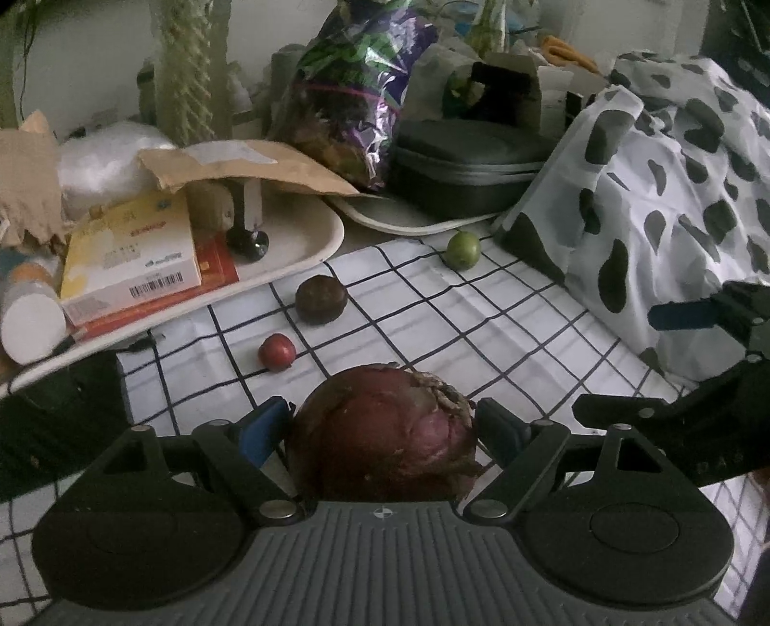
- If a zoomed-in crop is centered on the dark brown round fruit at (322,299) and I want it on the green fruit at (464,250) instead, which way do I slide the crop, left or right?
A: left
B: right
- B: right
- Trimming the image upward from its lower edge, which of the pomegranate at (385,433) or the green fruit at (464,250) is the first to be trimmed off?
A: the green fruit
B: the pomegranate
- B: the pomegranate
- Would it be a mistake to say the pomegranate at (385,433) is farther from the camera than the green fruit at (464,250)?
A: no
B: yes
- B: yes
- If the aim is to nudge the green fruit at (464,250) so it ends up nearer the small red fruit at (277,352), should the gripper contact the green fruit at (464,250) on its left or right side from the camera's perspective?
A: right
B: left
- A: right
